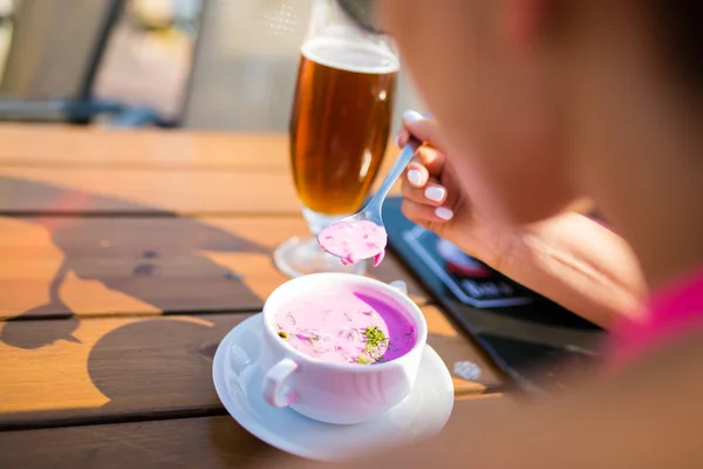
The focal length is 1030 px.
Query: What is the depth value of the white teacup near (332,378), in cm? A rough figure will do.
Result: That's 65 cm.
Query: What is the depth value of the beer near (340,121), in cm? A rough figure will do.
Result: That's 87 cm.
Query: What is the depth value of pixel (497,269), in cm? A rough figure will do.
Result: That's 87 cm.
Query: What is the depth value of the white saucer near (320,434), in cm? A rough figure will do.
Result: That's 66 cm.
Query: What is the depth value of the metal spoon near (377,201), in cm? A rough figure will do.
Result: That's 81 cm.
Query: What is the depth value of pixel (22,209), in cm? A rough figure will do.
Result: That's 91 cm.
